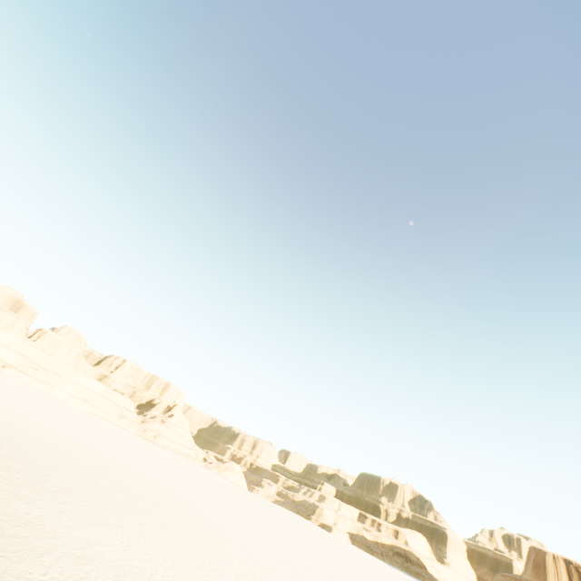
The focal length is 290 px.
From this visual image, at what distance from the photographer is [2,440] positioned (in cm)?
1648

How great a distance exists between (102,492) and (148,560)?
7.61m

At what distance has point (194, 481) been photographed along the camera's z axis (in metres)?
44.7

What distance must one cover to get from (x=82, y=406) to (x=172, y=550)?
284ft

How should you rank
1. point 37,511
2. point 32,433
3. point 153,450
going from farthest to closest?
point 153,450 → point 32,433 → point 37,511

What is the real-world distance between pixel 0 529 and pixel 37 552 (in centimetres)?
130

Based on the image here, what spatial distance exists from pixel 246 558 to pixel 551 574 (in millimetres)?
75132

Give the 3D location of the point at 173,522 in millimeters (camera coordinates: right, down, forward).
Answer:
(-6946, 13810, 17297)

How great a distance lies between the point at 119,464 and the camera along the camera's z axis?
27.4m

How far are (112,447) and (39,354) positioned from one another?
59.7 m

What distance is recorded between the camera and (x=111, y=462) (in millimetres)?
26266

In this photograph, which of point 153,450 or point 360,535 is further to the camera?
point 360,535

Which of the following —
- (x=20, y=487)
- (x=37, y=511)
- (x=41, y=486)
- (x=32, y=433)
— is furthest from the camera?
(x=32, y=433)

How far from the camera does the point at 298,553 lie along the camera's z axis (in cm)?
2764

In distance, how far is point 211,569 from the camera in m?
12.9

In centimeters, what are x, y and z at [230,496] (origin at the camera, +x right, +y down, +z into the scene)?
(-1029, 3504, 4950)

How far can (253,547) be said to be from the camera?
68.6ft

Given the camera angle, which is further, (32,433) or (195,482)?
(195,482)

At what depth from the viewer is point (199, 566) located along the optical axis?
12.5 meters

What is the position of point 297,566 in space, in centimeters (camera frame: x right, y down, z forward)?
(52, 2095, 2209)

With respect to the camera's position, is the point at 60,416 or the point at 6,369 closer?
the point at 60,416

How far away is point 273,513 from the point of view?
58625mm

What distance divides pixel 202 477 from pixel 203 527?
4632cm
